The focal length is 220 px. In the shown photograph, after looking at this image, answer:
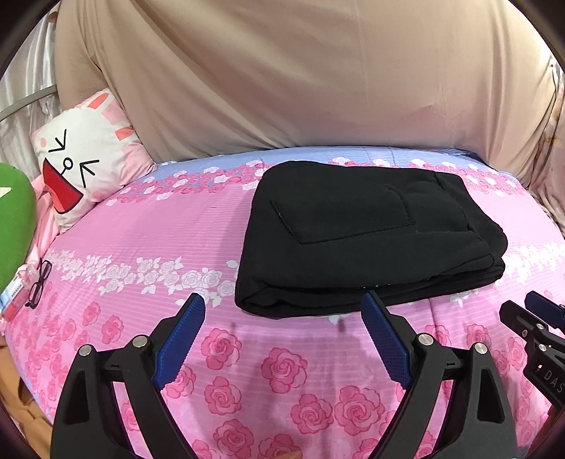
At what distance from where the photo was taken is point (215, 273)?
0.235 meters

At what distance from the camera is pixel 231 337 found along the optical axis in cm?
17.5

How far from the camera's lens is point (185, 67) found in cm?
35.0

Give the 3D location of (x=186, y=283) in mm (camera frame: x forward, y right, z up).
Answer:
(225, -110, -53)

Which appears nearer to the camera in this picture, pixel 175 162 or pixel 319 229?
pixel 319 229

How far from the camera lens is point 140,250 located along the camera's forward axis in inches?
10.89

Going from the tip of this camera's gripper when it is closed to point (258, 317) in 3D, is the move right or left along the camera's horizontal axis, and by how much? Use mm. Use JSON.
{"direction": "left", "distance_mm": 23}

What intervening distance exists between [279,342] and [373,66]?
47.5 cm

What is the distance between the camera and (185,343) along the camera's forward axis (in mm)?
83

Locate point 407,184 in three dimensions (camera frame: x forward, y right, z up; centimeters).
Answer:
(24.0, 15.7, 6.7)

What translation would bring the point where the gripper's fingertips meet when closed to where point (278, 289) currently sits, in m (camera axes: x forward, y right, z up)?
(0.030, -0.003, -0.005)

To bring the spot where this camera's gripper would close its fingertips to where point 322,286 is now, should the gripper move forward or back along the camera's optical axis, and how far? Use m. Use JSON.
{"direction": "forward", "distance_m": 0.023}

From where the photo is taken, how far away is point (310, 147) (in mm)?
517

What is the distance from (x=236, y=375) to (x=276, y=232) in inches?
5.00

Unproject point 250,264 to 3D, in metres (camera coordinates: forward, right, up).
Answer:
(0.171, -0.026, -0.022)

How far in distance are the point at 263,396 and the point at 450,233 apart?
0.714 ft

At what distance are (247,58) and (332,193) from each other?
346 mm

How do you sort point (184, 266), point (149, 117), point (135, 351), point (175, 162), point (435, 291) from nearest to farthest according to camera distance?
point (135, 351), point (435, 291), point (184, 266), point (149, 117), point (175, 162)

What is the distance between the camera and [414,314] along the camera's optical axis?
6.74 inches

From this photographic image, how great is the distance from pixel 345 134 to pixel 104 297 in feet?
1.839

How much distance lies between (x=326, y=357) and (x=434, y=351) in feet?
0.373

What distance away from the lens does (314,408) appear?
0.122 m

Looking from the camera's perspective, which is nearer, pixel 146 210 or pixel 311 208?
pixel 311 208

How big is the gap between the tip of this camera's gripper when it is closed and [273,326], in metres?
0.069

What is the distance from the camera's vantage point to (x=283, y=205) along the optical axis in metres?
0.213

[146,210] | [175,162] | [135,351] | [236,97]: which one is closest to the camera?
[135,351]
